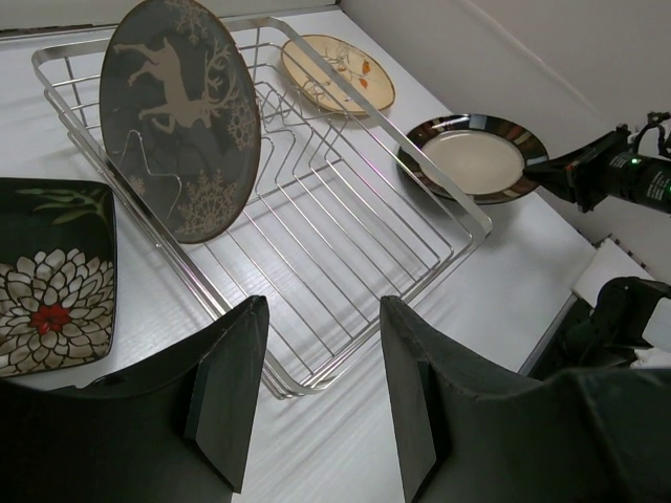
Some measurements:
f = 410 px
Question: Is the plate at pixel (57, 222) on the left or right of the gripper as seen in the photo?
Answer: For the plate at pixel (57, 222), it's left.

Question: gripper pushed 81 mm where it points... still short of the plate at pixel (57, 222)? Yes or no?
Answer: Yes

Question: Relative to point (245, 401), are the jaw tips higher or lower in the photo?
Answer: The jaw tips are higher in the photo.

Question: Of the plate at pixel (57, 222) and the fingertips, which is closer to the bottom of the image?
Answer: The fingertips are nearer the bottom of the image than the plate at pixel (57, 222).

